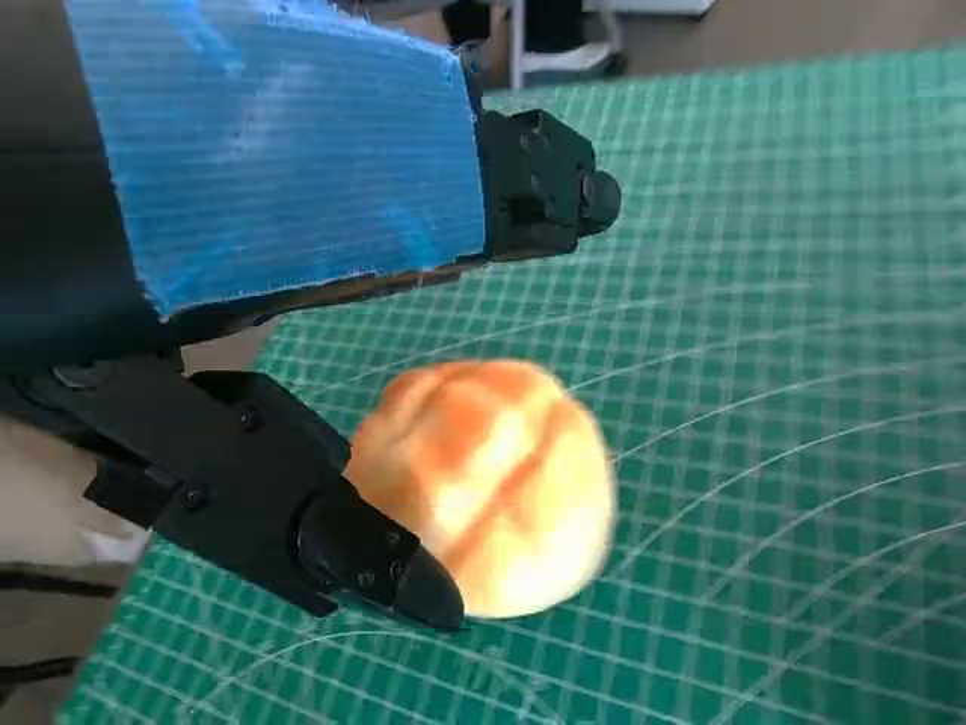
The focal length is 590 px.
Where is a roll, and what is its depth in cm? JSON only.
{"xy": [491, 487], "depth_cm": 14.7}
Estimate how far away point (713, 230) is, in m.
0.225
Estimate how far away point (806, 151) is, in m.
0.232
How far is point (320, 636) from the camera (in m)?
0.185
